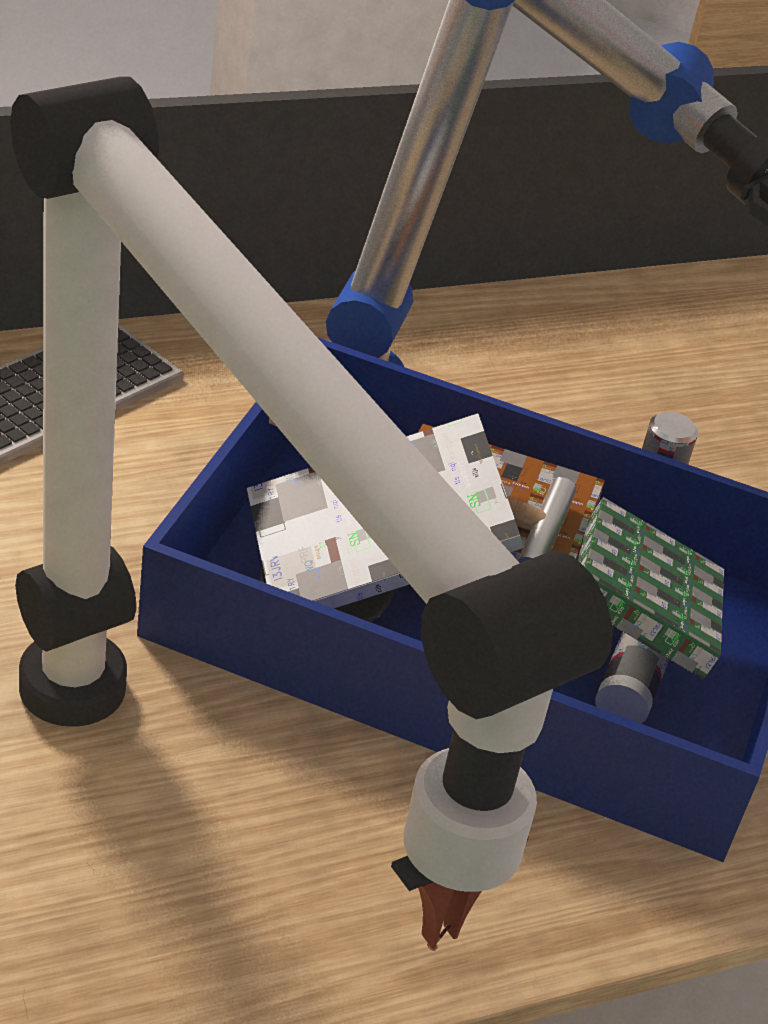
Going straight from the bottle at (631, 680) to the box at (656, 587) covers 10 cm.
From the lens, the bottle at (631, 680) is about 170 cm away.
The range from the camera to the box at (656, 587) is 165 cm.
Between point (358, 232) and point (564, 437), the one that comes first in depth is point (564, 437).
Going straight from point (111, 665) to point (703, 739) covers 58 cm.
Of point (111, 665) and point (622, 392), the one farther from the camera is point (622, 392).
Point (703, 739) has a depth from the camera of 173 cm.
